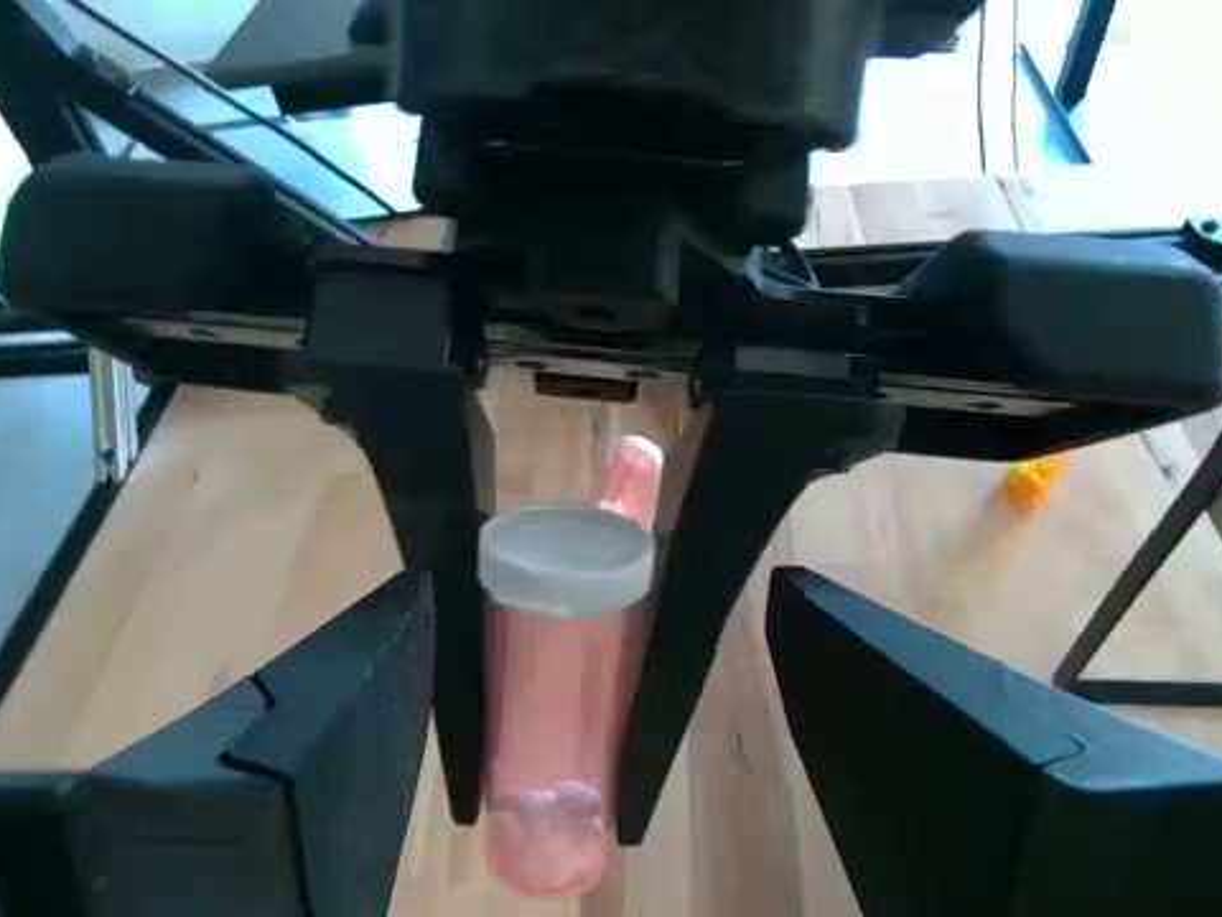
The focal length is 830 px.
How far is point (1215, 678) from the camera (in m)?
0.353
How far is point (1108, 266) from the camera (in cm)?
11.5
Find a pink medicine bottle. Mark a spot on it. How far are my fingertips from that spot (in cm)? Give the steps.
Where the fingertips would meet: at (617, 601), depth ≈ 10.9 cm
Pink medicine bottle: at (558, 701), depth ≈ 13.8 cm
Forward = object depth - fingertip depth = 13.8 - 10.9 = 2.9 cm
Right of the fingertips ≈ -0.7 cm
Down from the fingertips ≈ 2.2 cm
Straight-line distance = √(forward² + right² + down²) = √(2.9² + (-0.7)² + 2.2²) = 3.7 cm
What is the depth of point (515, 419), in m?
0.521
